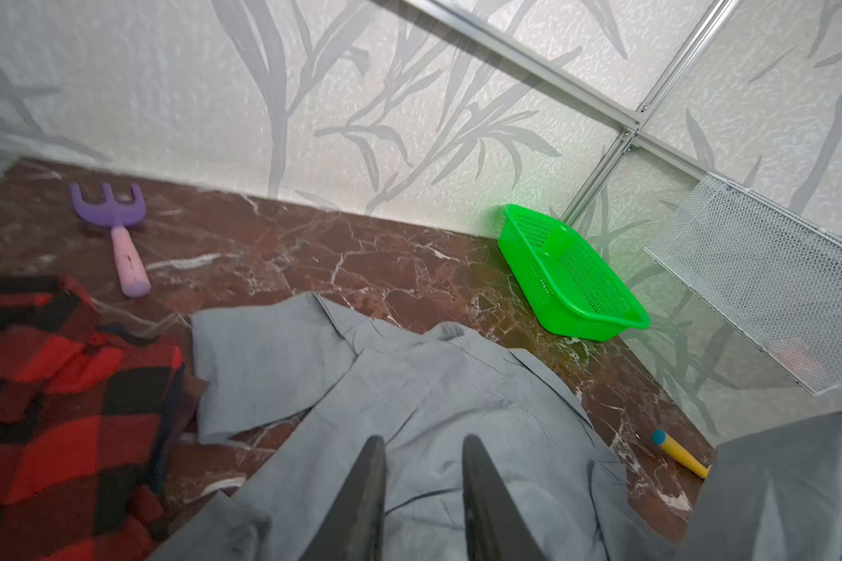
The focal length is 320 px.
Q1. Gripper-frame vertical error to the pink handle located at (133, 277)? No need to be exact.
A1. For the arm to point straight at the pink handle located at (133, 277), its up/down shift in the gripper frame is 9 cm down.

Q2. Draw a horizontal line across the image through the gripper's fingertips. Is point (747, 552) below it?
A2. Yep.

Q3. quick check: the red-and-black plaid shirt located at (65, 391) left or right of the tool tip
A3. From what I can see, left.

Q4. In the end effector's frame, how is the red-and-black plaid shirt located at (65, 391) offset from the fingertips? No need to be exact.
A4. Shift 26 cm to the left, 9 cm down and 12 cm forward.

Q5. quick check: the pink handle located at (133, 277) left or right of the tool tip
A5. From what I can see, left.

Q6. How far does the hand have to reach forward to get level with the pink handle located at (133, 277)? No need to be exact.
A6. Close to 28 cm.

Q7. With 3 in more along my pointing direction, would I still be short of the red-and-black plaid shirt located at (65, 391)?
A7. Yep

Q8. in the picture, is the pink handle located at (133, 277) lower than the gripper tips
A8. Nope.

